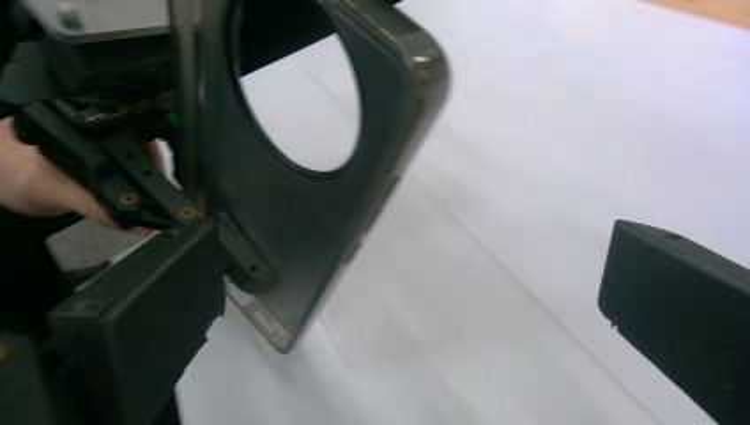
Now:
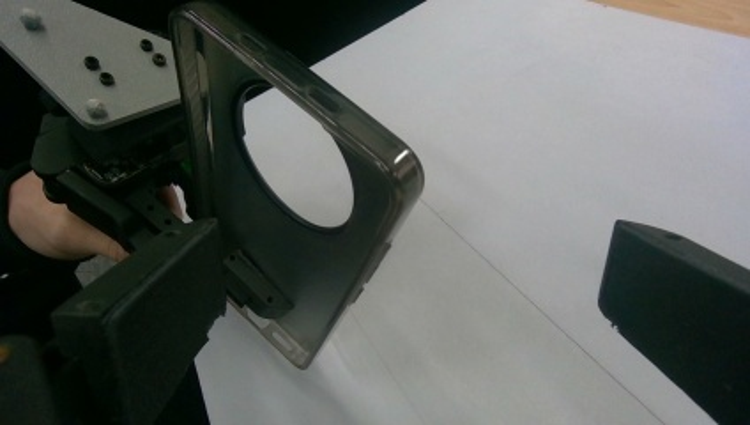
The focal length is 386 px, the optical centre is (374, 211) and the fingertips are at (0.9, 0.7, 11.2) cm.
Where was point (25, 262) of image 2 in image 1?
out of view
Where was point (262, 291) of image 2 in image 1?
[246, 259]
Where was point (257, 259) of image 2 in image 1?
[243, 222]
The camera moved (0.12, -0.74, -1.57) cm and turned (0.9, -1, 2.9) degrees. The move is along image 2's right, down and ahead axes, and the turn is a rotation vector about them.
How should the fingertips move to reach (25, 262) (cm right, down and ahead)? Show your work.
In image 1: out of view, so can't triangulate
Estimated depth ≈ 23.1 cm
Right of the camera ≈ -21.1 cm
Down from the camera ≈ 3.1 cm
Offset = (right, down, depth) - fingertips = (-21.1, 3.1, 23.1) - (0.9, 0.7, 11.2) = (-22.0, 2.4, 11.9) cm
If I closed now, would that point be between the fingertips? no
